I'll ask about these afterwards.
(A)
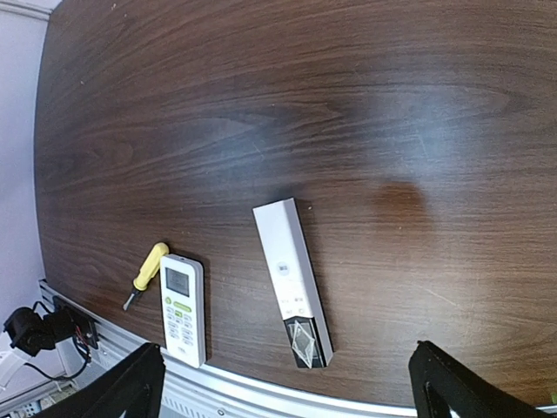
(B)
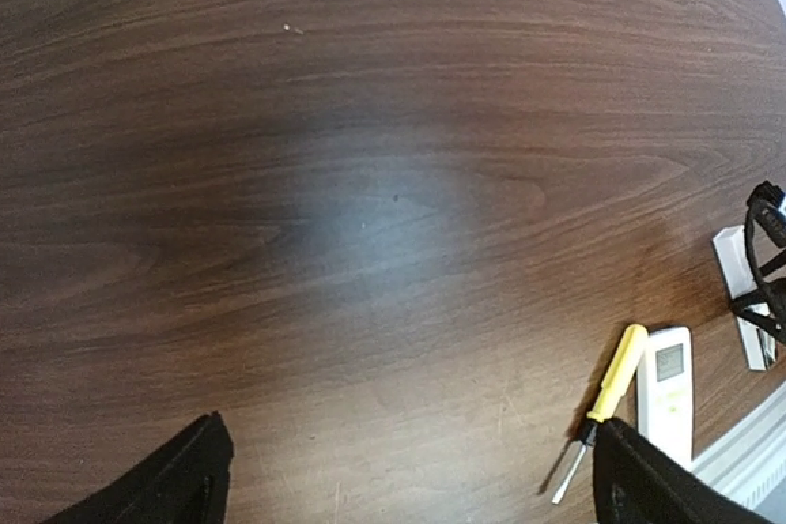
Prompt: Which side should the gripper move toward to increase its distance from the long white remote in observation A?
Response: right

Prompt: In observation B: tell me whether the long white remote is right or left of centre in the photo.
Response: right

